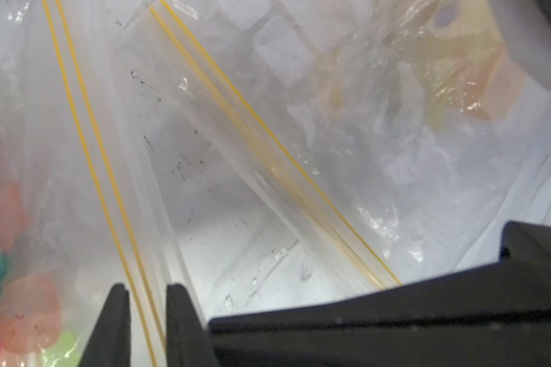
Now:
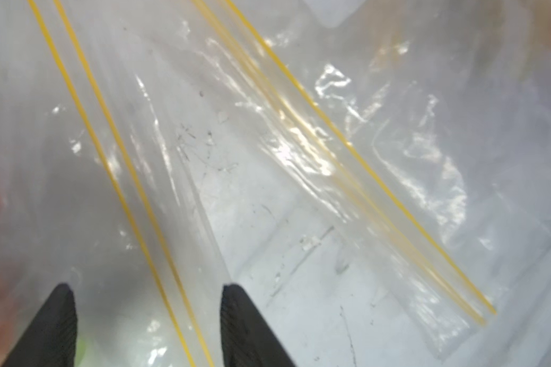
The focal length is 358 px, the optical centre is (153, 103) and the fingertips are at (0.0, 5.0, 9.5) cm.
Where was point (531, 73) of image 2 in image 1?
[427, 123]
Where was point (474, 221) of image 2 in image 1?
[404, 237]
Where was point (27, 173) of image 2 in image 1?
[51, 195]
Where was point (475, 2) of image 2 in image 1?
[382, 73]
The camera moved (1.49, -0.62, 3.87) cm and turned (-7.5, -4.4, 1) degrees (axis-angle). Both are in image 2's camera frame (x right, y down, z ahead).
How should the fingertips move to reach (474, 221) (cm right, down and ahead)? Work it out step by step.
Match in image 1: (404, 237)
Lens distortion: small
Corrected for the turn = (404, 237) rotated by (7.5, 4.4, -1) degrees = (438, 187)
Disparity in x = 438 − 474 = -36 px
Pixels from centre = 438 − 153 = 285 px
Depth = (focal length × move right − pixels from centre × move ahead) ÷ disparity = (358 × 1.49 − 285 × 3.87) ÷ (-36) = (533.42 − 1102.95) ÷ (-36) = -569.53 ÷ (-36) = 15.8 cm
Right of the camera ≈ 14.2 cm
Down from the camera ≈ 4.9 cm
Offset = (right, down, depth) − fingertips = (14.2, 4.9, 15.8) − (0.0, 5.0, 9.5) = (14.2, -0.1, 6.3) cm
Between the fingers? no
